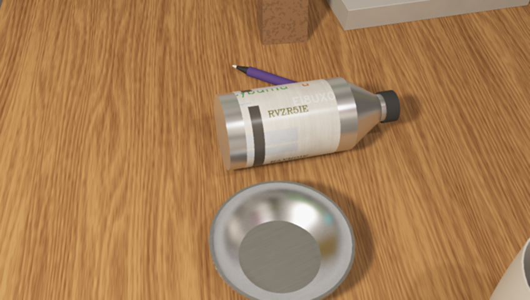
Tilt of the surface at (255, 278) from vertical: 90 deg
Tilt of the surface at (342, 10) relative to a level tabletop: 90 deg
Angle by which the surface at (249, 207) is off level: 46 deg
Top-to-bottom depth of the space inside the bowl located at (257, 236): 25 mm
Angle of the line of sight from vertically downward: 41 deg
